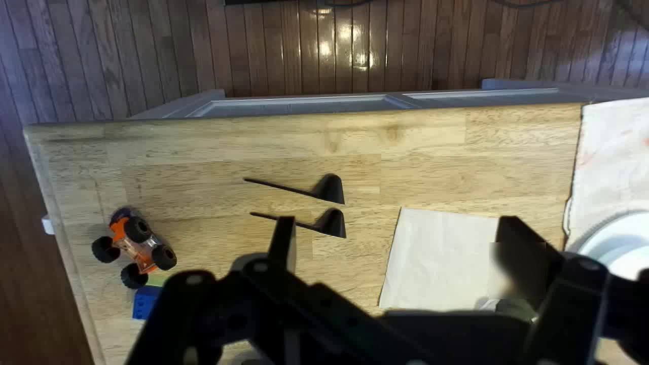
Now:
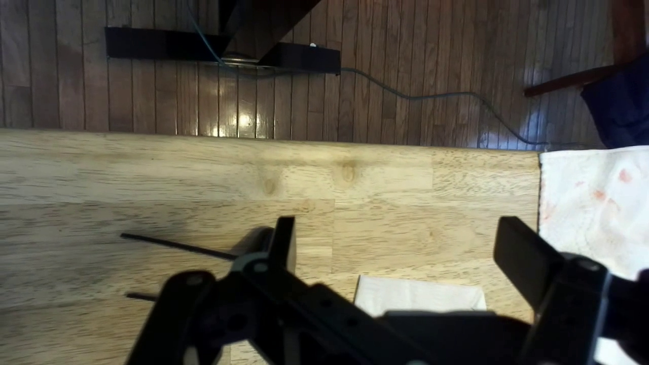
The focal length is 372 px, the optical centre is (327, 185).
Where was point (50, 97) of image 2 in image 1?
[186, 43]
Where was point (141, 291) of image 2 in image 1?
[258, 211]
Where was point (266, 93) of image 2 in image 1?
[361, 19]
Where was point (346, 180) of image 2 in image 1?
[390, 140]
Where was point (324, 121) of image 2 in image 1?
[420, 43]
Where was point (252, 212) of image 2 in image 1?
[322, 164]
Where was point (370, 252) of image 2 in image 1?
[409, 191]
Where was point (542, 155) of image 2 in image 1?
[585, 107]
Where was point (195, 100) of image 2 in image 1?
[297, 34]
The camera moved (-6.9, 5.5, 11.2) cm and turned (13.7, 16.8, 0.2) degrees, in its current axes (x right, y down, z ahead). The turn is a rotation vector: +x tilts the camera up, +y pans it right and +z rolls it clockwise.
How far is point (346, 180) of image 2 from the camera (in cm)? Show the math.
Same point in image 1: (390, 140)
Lens distortion: small
With the camera's turn undone = (390, 140) rotated by (-13.7, -16.8, -0.2) degrees = (280, 230)
Parallax in x = 280 − 346 = -66 px
Pixels from centre = 280 − 327 = -47 px
Depth = (focal length × move right − pixels from centre × move ahead) / parallax = (372 × (-6.9) − (-47) × 11.2) / (-66) = (-2566.8 − (-526.4)) / (-66) = -2040.4 / (-66) = 30.9 cm
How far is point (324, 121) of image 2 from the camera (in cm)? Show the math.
Same point in image 1: (420, 43)
Lens distortion: small
With the camera's turn undone = (420, 43) rotated by (-13.7, -16.8, -0.2) degrees = (306, 141)
Parallax in y = 141 − 121 = 20 px
Pixels from centre = 141 − 185 = -44 px
Depth = (focal length × move down − pixels from centre × move ahead) / parallax = (372 × 5.5 − (-44) × 11.2) / 20 = (2046 − (-492.8)) / 20 = 2538.8 / 20 = 126.9 cm
